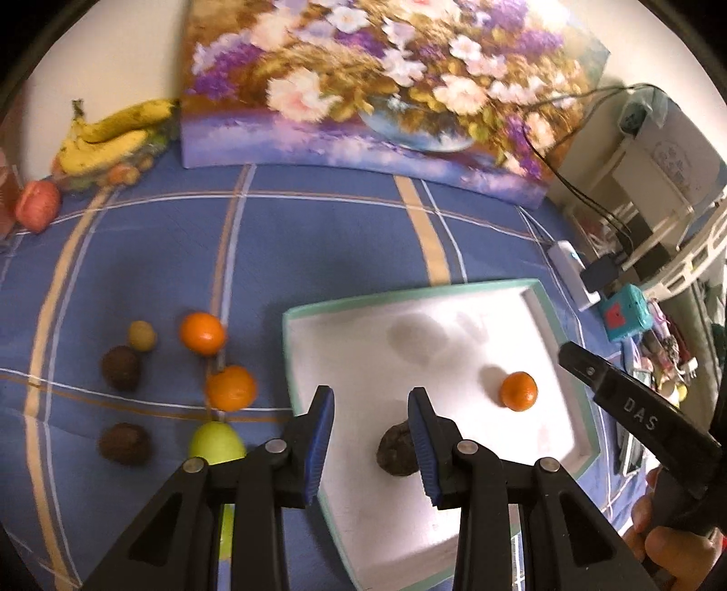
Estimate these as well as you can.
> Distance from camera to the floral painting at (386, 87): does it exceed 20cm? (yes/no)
yes
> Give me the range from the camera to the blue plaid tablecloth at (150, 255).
21.0cm
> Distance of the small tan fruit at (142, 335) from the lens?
16.6cm
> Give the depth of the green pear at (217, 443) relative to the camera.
14.2cm
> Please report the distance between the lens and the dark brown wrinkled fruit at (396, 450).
17.1cm
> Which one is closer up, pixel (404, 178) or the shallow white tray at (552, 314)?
the shallow white tray at (552, 314)
